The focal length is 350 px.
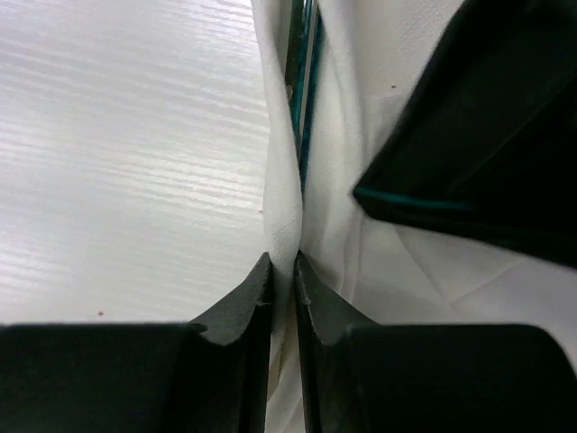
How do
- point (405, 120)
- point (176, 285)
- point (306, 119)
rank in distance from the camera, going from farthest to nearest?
point (176, 285), point (306, 119), point (405, 120)

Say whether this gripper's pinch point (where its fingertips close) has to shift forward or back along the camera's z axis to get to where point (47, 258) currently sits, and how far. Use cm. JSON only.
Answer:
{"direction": "forward", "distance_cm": 1.9}

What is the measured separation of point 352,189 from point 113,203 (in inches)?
4.25

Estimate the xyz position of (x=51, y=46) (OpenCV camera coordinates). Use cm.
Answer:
(-9.8, -7.2, 14.6)

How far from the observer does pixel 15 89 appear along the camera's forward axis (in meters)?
0.15

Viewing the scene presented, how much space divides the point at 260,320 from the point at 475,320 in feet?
0.35

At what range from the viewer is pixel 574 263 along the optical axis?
0.234 ft

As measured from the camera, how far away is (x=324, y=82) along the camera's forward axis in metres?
0.14

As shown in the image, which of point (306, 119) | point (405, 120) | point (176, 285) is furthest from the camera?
point (176, 285)

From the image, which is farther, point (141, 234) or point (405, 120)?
point (141, 234)

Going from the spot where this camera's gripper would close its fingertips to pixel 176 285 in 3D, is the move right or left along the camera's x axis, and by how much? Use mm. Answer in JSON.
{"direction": "left", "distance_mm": 50}

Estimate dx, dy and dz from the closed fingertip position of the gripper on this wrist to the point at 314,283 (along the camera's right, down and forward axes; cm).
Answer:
(1.1, 0.1, -3.3)

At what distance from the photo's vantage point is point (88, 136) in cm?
15.3

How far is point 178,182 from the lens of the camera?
6.02 inches

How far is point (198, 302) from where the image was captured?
0.16 meters

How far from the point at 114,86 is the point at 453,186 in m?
0.14

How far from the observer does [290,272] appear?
0.15m

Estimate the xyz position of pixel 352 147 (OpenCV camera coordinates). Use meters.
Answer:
(0.026, -0.028, 0.139)

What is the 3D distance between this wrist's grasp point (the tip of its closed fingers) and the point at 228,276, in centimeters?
2.7

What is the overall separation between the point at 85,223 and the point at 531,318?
20.2cm

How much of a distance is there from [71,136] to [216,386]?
0.482 feet

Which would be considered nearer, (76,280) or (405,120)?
(405,120)

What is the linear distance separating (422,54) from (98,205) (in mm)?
151

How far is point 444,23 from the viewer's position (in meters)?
0.13

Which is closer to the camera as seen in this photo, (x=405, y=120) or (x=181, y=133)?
(x=405, y=120)

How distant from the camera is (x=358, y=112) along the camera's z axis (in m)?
0.14

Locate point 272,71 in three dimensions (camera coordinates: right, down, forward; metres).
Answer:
(-0.005, -0.057, 0.137)
